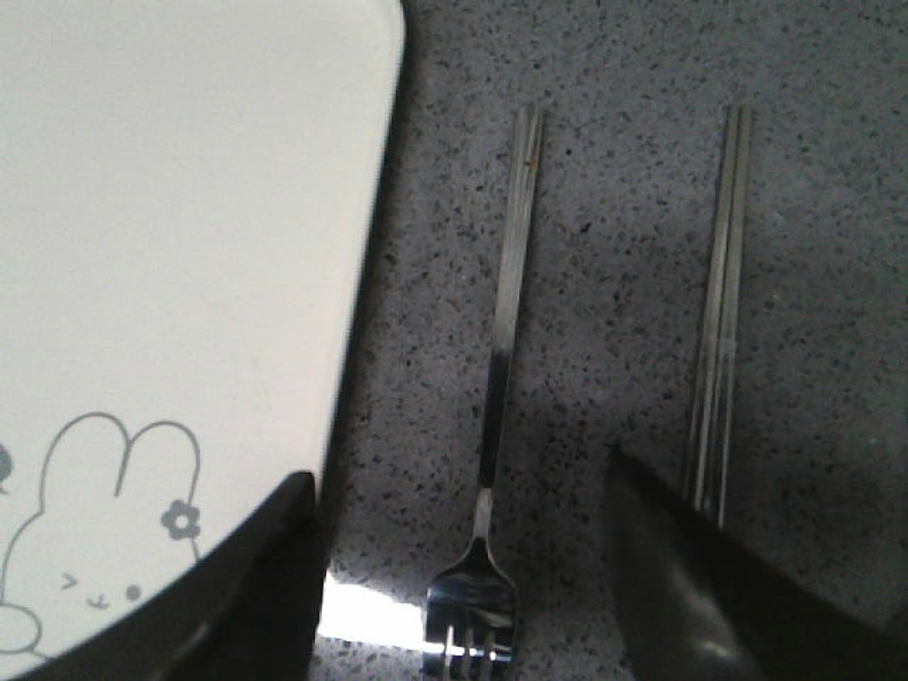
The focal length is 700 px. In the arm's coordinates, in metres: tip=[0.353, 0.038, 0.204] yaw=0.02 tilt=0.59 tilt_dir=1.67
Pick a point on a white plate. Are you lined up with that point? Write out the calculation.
White plate: at (193, 145)
Spot straight below the gripper: (482, 504)
Error right in the picture ≈ -0.091 m
Error up in the picture ≈ 0.115 m
Picture right, in the arm's axes = (cos(yaw), sin(yaw)) = (cos(0.02), sin(0.02)) = (1.000, 0.020)
Picture up, in the arm's axes = (-sin(yaw), cos(yaw)) = (-0.020, 1.000)
Move = error right · picture right + error up · picture up = -0.091 · (1.000, 0.020) + 0.115 · (-0.020, 1.000) = (-0.093, 0.113) m
New position = tip + move = (0.353, 0.038) + (-0.093, 0.113) = (0.260, 0.151) m
Distance to move = √((-0.093)² + 0.113²) = 0.146 m
Lined up (within 0.02 m)? 0.146 ≥ 0.02, so no
